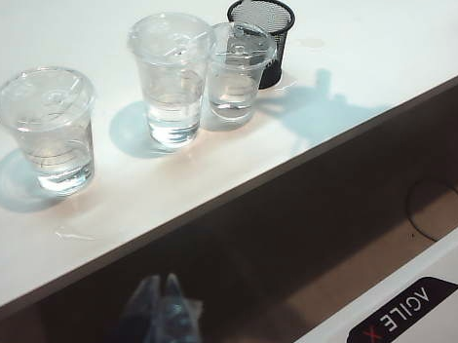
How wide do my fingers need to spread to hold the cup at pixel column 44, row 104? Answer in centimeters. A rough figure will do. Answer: 9cm
